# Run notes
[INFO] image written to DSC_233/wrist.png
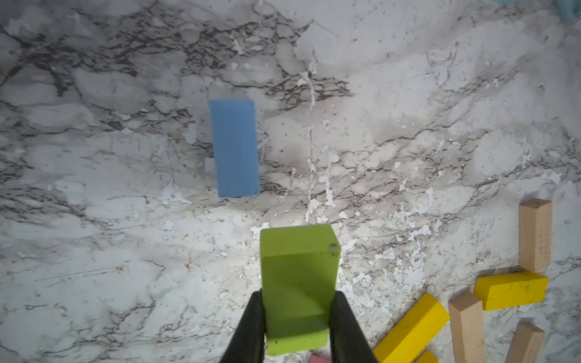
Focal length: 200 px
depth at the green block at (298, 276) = 0.08 meters
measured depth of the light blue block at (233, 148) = 0.14 meters
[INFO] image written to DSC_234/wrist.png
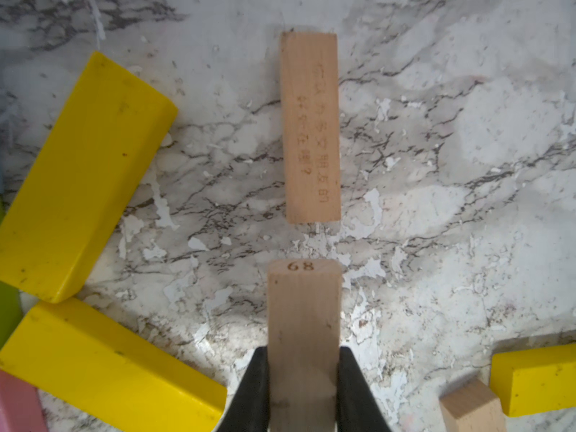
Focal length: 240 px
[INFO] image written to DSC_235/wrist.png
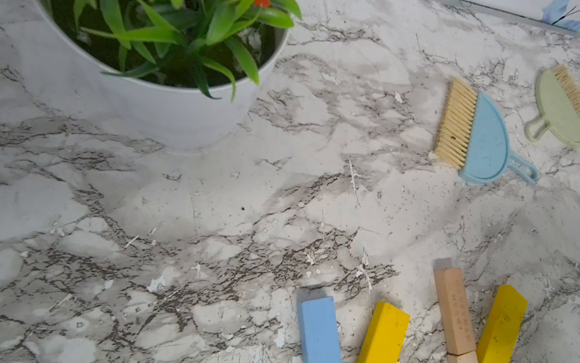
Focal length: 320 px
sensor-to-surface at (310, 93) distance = 0.33 meters
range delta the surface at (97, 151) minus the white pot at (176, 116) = 0.07 meters
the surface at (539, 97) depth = 0.43 meters
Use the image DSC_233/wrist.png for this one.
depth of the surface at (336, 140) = 0.17 meters
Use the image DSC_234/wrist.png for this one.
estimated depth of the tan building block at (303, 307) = 0.07 meters
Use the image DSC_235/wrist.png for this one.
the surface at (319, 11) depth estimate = 0.36 meters
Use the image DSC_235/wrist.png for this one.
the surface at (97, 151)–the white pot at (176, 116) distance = 0.10 meters
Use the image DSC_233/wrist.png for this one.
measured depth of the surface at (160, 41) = 0.13 meters
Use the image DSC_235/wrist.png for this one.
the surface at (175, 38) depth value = 0.14 meters
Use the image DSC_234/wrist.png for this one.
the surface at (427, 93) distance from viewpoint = 0.12 meters
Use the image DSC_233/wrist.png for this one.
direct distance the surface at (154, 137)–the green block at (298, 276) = 0.13 meters
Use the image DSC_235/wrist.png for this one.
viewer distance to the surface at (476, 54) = 0.42 meters
